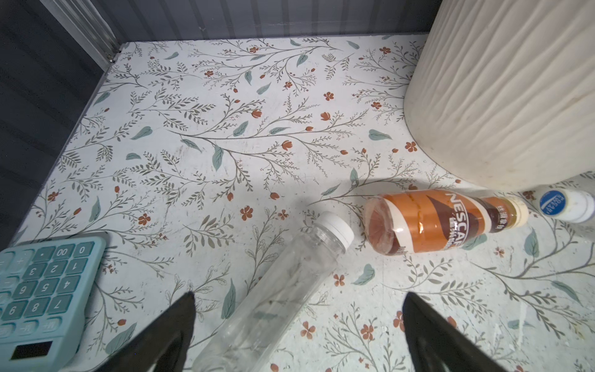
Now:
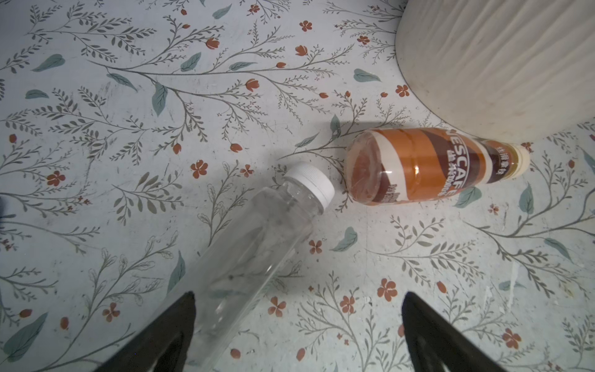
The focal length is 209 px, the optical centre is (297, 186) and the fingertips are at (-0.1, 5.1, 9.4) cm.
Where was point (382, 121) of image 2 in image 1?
[394, 173]
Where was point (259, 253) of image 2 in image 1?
[292, 284]
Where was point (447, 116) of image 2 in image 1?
[451, 168]
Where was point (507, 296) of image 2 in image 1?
[516, 335]
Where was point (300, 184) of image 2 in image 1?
[326, 230]
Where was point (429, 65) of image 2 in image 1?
[431, 129]
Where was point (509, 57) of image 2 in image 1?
[493, 130]
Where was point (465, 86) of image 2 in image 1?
[462, 148]
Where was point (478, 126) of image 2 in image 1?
[480, 178]
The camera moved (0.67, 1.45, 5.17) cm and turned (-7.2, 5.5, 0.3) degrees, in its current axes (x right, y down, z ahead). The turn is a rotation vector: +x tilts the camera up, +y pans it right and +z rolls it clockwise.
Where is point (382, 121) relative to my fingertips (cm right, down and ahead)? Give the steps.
In image 1: (394, 173)
Lens distortion: small, but non-square pixels can throw off triangulation
Estimated depth ≈ 22.6 cm
Right of the camera ≈ 9.2 cm
Down from the camera ≈ -6.5 cm
Offset = (right, down, depth) − fingertips = (9.2, -6.5, 22.6) − (-0.1, 5.1, 9.4) = (9.3, -11.6, 13.2) cm
Between the fingers? no
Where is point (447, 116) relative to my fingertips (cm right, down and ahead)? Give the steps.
In image 1: (451, 168)
Lens distortion: small, but non-square pixels can throw off triangulation
Estimated depth ≈ 22.2 cm
Right of the camera ≈ 15.9 cm
Down from the camera ≈ -6.9 cm
Offset = (right, down, depth) − fingertips = (15.9, -6.9, 22.2) − (-0.1, 5.1, 9.4) = (16.0, -12.0, 12.8) cm
Between the fingers? no
